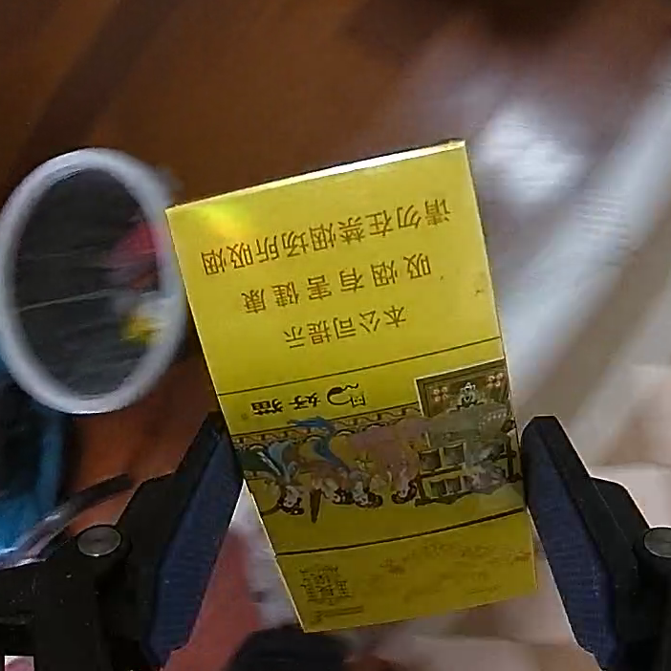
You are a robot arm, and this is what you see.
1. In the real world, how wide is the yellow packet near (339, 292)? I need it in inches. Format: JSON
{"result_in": 2.1}
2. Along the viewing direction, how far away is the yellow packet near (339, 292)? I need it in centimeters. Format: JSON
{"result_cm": 10.3}
